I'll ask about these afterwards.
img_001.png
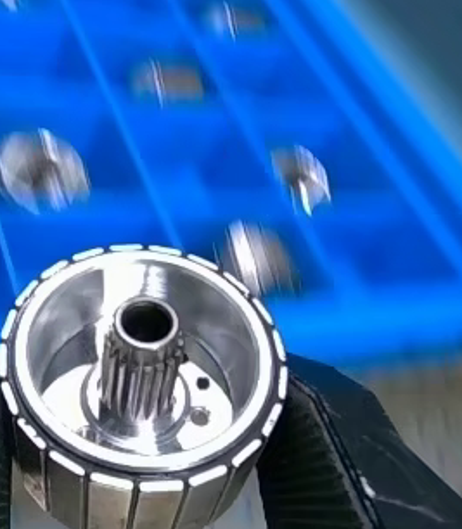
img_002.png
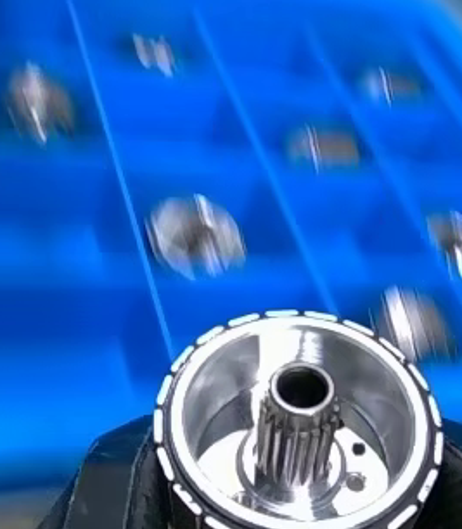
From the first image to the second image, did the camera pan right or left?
left
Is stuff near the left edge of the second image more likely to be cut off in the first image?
yes
